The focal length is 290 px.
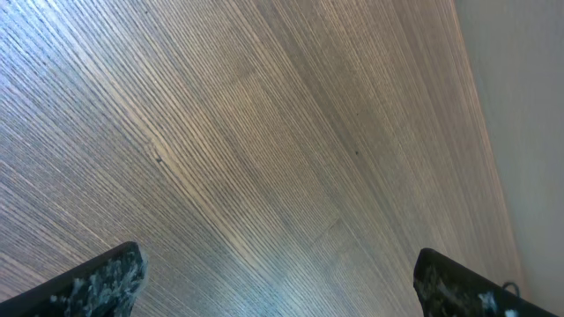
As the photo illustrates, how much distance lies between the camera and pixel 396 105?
312 millimetres

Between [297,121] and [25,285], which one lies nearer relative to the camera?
[25,285]

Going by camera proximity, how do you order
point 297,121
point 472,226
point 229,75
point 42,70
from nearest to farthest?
1. point 42,70
2. point 229,75
3. point 297,121
4. point 472,226

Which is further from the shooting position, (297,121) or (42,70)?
(297,121)

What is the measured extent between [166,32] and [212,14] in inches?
1.42

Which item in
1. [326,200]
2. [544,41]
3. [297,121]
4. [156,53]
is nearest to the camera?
[156,53]

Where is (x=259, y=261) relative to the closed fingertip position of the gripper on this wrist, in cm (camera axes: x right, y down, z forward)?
(-1.9, 5.4, 15.1)

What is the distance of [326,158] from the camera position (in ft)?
0.889

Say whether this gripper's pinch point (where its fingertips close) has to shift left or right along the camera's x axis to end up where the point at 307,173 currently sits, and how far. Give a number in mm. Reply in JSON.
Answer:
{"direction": "right", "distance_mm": 24}

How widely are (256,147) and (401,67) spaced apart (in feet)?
0.633

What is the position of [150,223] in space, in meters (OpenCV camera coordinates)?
(-0.092, 0.045, 0.198)

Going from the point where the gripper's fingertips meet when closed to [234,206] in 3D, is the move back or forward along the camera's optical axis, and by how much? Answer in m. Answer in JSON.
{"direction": "forward", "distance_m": 0.134}

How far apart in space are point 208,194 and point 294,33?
0.493 feet

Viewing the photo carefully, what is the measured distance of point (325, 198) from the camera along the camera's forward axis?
0.907 ft

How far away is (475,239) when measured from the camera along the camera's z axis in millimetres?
438

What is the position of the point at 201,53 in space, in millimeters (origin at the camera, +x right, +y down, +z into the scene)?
(-58, -76, 204)

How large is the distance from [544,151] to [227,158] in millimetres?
443

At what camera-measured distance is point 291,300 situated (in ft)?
0.881

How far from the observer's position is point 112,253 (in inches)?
3.18

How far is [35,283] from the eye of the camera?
0.169m

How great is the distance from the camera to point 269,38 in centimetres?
22.8

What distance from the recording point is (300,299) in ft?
0.902

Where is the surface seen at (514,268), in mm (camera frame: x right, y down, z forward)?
(429, 202, 523)

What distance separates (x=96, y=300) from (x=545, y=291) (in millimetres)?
780

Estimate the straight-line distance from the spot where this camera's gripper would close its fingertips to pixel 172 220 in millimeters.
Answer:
136

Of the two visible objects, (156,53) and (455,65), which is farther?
(455,65)
